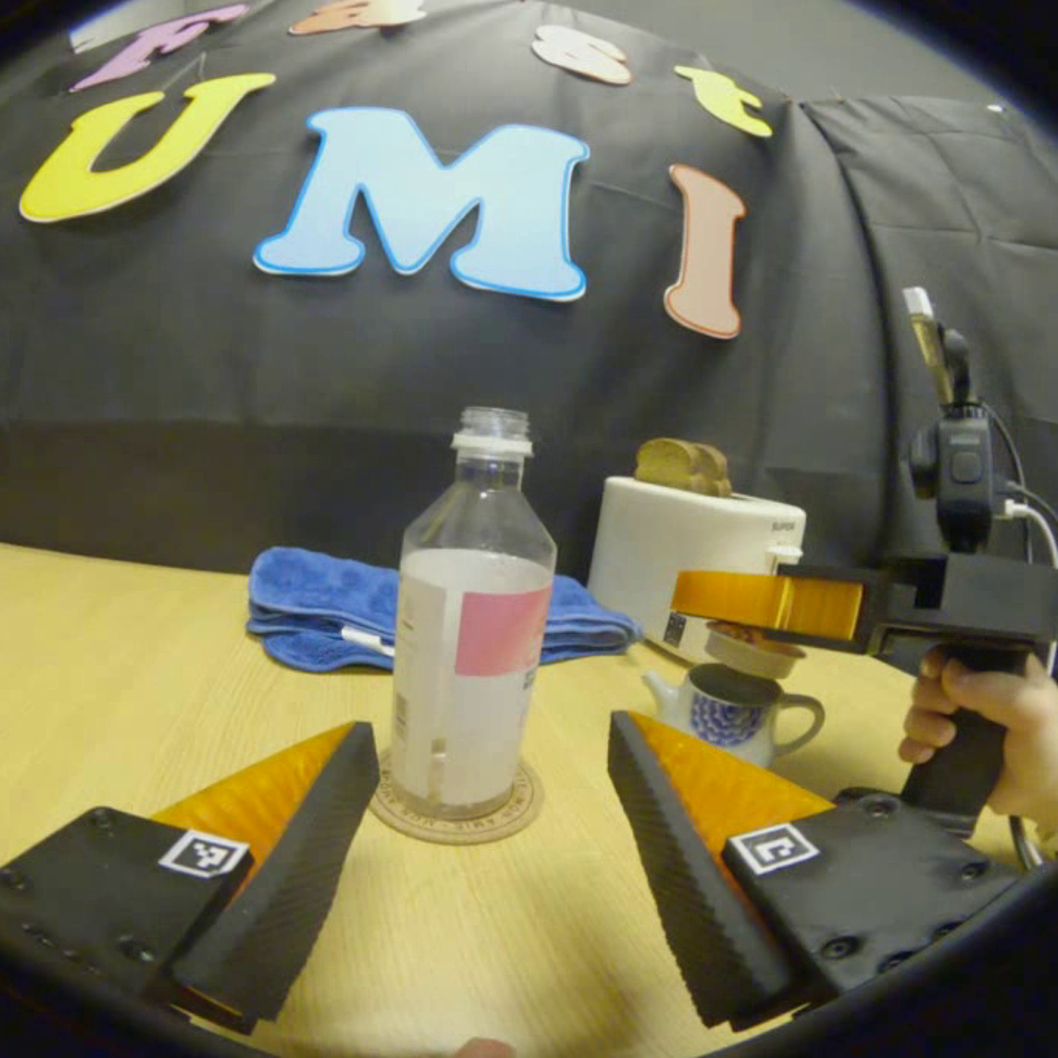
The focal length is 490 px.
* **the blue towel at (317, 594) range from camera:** 40.3 cm
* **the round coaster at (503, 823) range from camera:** 20.2 cm
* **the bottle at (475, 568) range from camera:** 16.7 cm
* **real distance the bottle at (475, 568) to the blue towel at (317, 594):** 27.9 cm
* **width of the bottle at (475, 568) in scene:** 5.5 cm
